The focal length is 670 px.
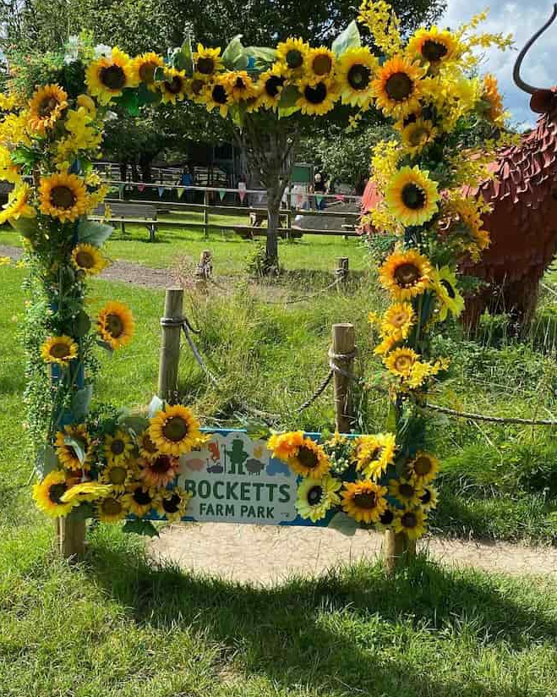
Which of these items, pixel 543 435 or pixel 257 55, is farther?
pixel 543 435

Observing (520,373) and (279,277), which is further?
(279,277)

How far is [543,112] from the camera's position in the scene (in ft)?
18.1

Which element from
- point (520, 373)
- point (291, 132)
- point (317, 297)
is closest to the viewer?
point (520, 373)

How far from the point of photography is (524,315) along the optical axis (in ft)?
19.8

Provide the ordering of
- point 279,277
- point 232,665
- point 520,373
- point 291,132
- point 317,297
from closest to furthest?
point 232,665
point 520,373
point 317,297
point 279,277
point 291,132

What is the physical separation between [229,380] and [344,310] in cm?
171

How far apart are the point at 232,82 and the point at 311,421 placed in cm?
236

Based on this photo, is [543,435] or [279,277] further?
[279,277]

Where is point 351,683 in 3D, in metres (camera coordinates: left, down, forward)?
(-0.28, 1.31, 2.58)

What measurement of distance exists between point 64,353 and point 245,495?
105 centimetres

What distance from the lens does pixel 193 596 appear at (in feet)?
9.97

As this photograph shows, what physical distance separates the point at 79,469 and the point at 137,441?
0.94 ft

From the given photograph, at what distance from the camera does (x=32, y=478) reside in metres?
4.21

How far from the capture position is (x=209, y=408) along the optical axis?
4.82m

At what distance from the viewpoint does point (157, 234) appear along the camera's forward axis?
1777 cm

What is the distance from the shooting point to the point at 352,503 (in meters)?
3.01

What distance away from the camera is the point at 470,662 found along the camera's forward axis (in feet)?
8.83

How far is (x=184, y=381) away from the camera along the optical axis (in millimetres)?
5308

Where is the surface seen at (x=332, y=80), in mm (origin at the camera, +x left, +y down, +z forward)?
(-234, -1157, 2896)

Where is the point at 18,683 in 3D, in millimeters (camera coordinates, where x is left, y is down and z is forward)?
(990, 1275, 2506)

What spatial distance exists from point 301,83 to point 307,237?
1778cm

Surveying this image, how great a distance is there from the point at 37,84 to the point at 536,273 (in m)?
4.50
